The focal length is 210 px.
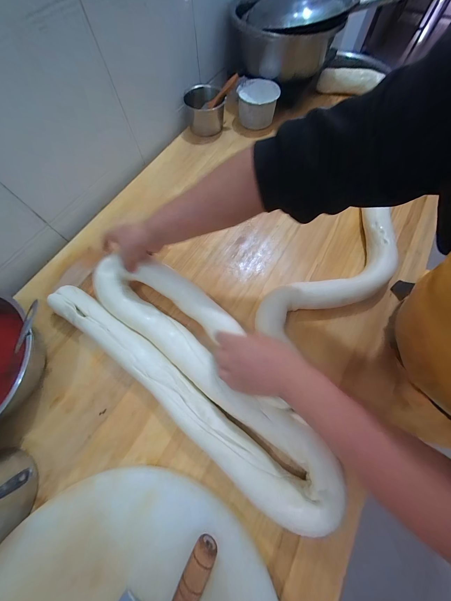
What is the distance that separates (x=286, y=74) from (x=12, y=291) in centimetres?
96.9

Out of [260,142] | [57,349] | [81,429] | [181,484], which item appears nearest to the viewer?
[260,142]

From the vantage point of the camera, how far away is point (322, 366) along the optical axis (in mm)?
421

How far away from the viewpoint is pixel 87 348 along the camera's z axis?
426mm

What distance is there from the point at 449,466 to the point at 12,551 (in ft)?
1.899

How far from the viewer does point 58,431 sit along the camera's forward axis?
1.229ft

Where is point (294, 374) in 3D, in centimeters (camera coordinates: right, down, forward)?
(9.1, 9.7, 27.1)

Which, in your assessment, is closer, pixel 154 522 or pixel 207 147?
pixel 154 522

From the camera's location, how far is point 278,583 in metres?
0.297

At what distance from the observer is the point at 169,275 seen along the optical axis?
1.370 ft

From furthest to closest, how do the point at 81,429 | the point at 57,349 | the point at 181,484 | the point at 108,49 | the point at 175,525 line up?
the point at 108,49 → the point at 57,349 → the point at 81,429 → the point at 181,484 → the point at 175,525

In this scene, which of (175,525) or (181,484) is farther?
(181,484)

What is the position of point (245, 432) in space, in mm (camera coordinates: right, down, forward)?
(34, 226, 352)

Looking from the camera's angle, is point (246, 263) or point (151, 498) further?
point (246, 263)

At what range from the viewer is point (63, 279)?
48.8 centimetres

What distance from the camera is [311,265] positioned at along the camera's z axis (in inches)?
19.91

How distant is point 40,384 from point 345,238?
743 mm

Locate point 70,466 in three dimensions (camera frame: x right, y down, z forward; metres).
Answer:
(-0.263, 0.281, 0.350)

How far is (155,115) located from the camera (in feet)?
2.112

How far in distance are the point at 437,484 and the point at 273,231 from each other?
49.3 cm

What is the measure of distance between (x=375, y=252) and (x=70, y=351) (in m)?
0.682

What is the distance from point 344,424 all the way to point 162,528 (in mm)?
303

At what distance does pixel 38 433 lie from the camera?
14.71 inches
